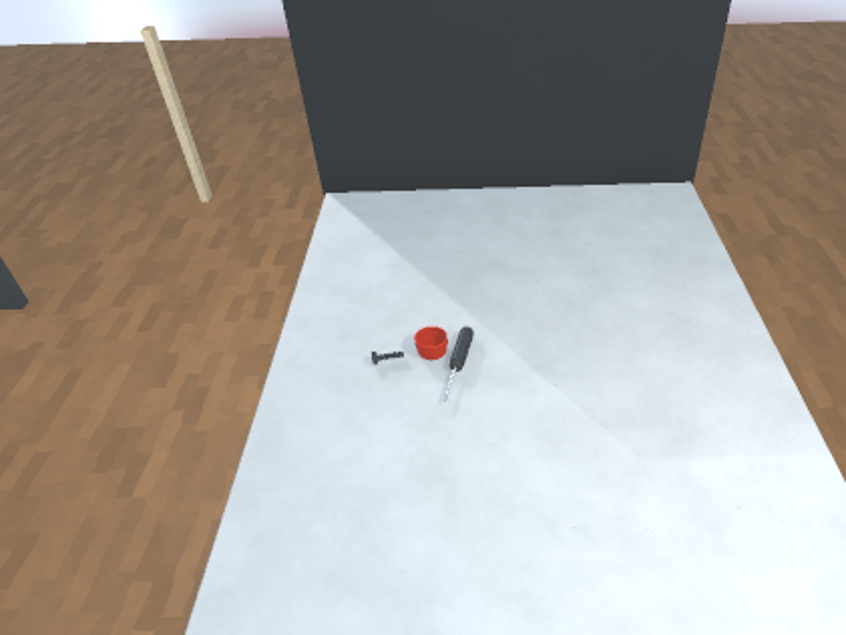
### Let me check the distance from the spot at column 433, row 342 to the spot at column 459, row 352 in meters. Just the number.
0.056

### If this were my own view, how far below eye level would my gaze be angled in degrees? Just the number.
38

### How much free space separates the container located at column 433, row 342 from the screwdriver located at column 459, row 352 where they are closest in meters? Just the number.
0.010

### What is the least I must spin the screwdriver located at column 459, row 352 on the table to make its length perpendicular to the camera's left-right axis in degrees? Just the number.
19

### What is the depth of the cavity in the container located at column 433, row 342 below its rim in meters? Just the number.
0.021

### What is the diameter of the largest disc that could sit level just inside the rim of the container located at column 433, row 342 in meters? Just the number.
0.041

